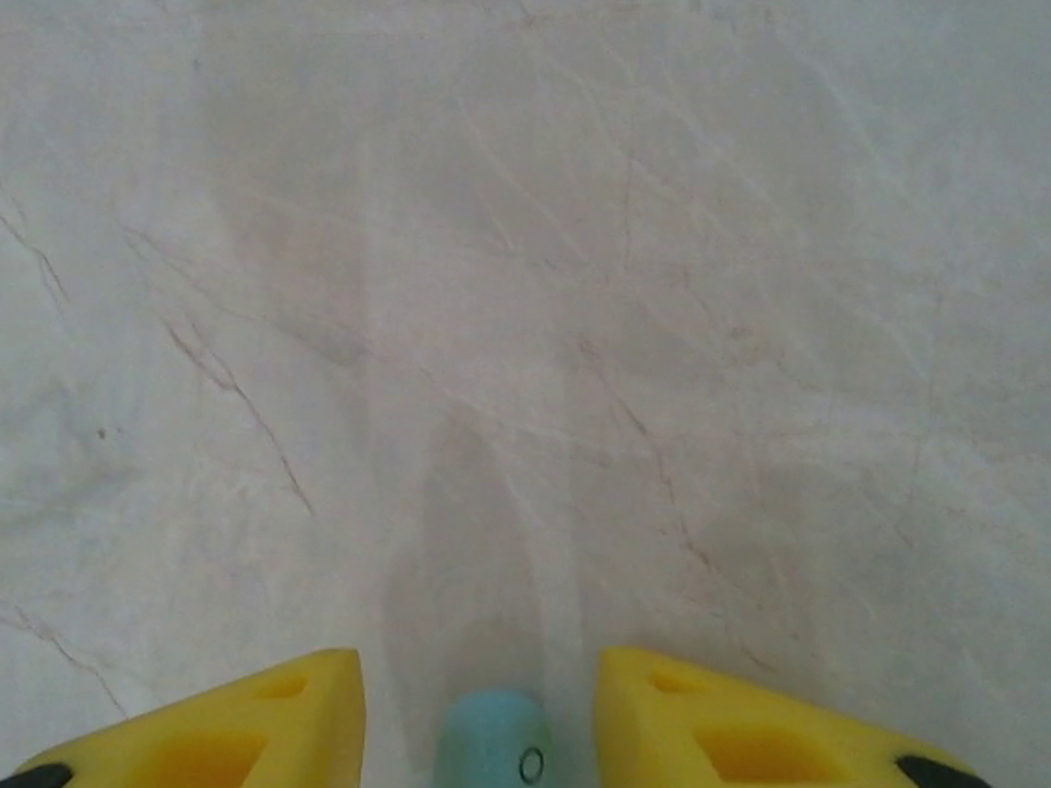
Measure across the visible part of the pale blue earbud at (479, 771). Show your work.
Actual size ~ 1.6 cm
Edges: (433, 771), (559, 771)
Size in the image = 559 - 433 = 126 px
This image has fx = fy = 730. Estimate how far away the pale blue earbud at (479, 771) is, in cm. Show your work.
Depth = focal length * actual size / size in the image = 730 * 1.6 / 126 = 9.3 cm
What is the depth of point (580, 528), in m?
0.101
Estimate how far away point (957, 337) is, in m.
0.087
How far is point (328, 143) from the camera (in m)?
0.132
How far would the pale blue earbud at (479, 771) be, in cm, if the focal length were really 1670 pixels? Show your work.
Depth = focal length * actual size / size in the image = 1670 * 1.6 / 126 = 21.2 cm
